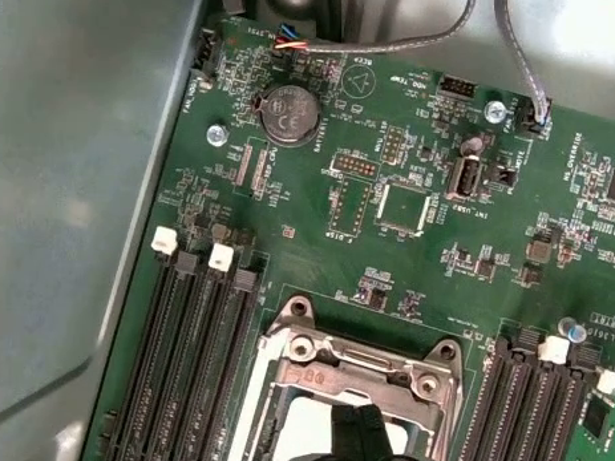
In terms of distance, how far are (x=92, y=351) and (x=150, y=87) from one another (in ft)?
0.311

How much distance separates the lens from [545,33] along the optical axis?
198 mm

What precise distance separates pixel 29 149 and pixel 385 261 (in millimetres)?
120

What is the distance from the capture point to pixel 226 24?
192 millimetres

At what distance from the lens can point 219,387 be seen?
0.633ft

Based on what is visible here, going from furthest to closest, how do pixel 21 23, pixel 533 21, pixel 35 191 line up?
1. pixel 533 21
2. pixel 35 191
3. pixel 21 23

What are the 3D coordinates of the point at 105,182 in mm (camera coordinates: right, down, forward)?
(-62, -15, 161)

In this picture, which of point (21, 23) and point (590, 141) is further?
point (590, 141)

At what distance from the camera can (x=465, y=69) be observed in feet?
0.655

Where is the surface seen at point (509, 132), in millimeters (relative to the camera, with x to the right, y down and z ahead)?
(73, -35, 186)

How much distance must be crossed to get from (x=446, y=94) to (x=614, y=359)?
0.369 ft

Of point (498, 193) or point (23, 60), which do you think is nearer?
point (23, 60)

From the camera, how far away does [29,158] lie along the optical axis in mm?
120

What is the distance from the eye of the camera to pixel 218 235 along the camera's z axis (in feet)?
0.629

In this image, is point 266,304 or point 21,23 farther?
point 266,304

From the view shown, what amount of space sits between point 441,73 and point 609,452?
13.6 centimetres

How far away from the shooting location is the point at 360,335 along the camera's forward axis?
19.2 cm

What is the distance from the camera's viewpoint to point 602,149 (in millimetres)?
184

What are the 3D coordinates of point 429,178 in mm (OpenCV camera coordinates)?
(44, -19, 189)

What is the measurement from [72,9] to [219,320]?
4.41 inches

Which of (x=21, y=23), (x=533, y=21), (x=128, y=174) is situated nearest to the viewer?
(x=21, y=23)

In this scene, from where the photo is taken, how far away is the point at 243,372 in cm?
19.5
